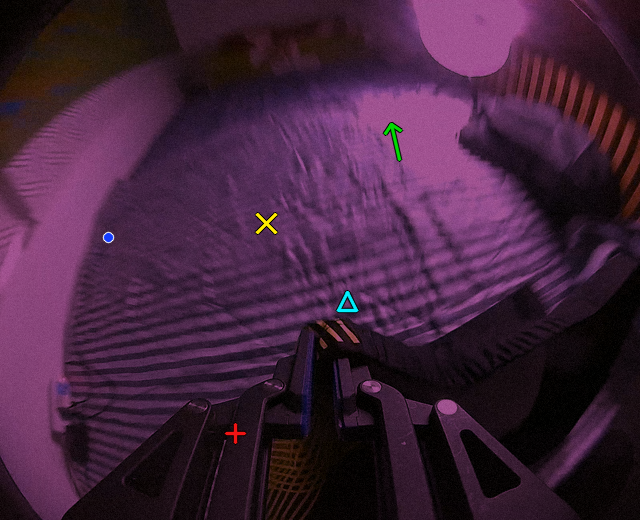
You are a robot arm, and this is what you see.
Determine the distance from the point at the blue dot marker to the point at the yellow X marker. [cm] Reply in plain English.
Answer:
It comes to 43.3 cm.
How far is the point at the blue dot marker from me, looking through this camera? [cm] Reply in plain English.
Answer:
It's roughly 42.5 cm from the lens.
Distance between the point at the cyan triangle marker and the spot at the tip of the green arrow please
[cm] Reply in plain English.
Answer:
Straight line: 40.5 cm.
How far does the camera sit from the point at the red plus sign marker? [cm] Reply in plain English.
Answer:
About 5.6 cm.
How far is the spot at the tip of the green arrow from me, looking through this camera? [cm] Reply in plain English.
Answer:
Its depth is about 44.5 cm.
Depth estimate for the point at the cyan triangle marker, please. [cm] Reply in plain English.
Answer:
Approximately 27.6 cm.
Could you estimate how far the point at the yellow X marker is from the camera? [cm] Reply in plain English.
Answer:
Around 35.3 cm.
